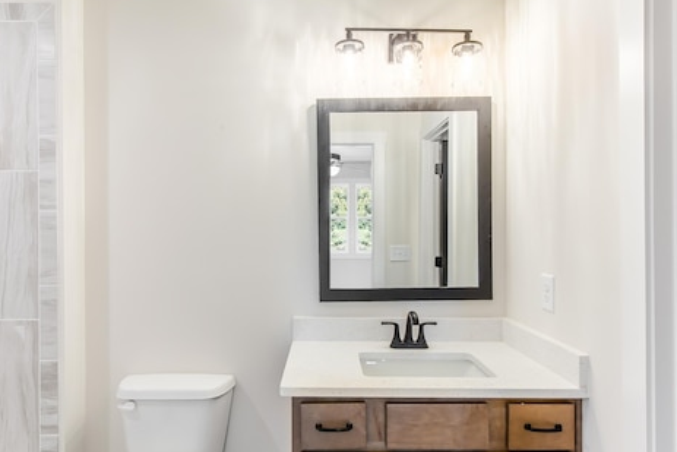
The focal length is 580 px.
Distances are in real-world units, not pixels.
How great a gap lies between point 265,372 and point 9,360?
1.01 m

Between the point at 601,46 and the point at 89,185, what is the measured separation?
1.96 m

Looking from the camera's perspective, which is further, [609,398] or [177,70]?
[177,70]

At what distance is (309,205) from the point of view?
2.44 m

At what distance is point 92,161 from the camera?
7.86 feet

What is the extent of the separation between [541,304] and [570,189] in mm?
463

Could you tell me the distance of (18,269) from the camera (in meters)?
2.23

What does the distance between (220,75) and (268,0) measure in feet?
1.23

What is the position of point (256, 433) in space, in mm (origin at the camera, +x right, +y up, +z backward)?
(-346, -875, -2415)

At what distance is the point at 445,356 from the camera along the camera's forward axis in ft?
7.40

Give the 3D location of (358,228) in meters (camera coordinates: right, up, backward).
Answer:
(0.08, -0.01, -2.40)

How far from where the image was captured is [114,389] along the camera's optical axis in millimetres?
2401

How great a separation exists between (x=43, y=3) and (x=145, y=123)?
0.59 metres

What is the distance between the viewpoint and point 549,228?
2.01 meters

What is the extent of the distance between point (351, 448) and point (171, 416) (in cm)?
79

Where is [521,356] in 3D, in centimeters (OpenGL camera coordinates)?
(68, -49, -219)

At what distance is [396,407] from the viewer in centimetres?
176

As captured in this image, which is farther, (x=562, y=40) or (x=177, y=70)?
(x=177, y=70)

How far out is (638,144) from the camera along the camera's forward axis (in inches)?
55.6

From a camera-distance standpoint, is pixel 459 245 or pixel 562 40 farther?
pixel 459 245

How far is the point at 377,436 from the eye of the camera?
5.77 ft
